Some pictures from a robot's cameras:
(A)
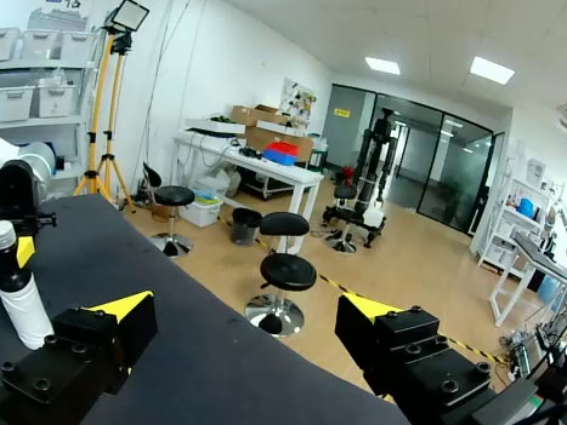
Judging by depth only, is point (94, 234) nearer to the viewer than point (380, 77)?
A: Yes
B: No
A

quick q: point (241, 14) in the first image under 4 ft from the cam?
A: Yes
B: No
B

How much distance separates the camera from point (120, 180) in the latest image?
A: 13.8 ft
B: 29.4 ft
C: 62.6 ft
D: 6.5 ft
D

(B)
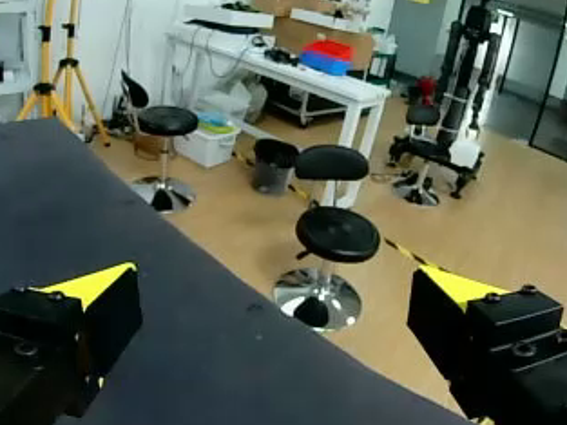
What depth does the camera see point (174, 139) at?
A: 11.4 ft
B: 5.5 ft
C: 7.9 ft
C

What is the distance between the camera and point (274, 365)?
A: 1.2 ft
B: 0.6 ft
A

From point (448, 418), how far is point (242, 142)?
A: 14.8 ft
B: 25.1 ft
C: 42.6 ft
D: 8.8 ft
D

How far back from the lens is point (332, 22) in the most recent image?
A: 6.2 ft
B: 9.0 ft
B

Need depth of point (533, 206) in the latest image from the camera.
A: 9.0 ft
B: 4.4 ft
A

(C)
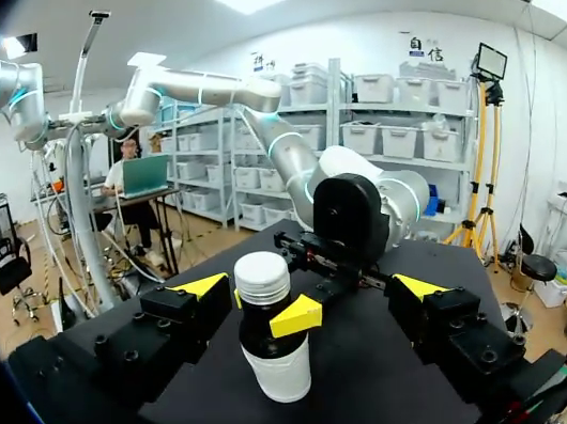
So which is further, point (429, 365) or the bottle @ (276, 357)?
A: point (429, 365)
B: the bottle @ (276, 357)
A

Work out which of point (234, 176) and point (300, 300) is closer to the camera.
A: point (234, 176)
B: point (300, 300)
B

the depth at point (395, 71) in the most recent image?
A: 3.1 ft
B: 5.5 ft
B

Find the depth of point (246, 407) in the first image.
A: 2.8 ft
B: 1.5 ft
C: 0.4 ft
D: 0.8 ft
D

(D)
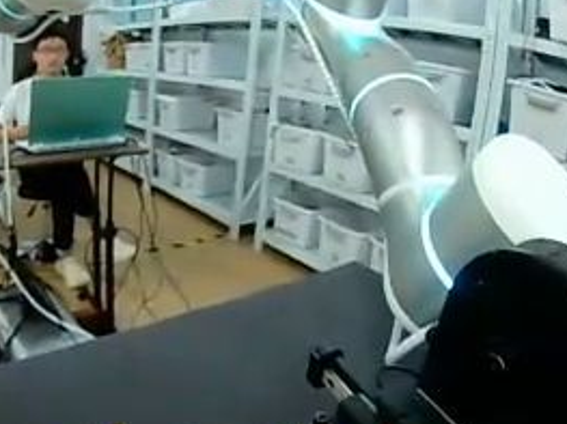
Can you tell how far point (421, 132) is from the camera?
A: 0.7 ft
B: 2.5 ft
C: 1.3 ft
C

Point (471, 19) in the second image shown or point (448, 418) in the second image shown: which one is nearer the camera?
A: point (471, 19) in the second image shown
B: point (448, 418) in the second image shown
B

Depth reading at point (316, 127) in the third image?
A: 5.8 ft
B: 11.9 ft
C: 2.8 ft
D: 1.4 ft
A

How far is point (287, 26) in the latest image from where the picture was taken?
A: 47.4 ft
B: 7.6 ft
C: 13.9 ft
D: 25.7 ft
B

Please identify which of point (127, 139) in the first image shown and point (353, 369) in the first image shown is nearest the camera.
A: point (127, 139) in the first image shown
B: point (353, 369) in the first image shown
B

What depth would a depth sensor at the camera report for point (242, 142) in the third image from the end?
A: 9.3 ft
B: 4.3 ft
A

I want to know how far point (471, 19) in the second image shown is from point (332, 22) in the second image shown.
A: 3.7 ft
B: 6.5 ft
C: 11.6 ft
A

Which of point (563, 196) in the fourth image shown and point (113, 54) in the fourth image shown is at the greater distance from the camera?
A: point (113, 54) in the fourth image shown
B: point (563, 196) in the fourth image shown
A

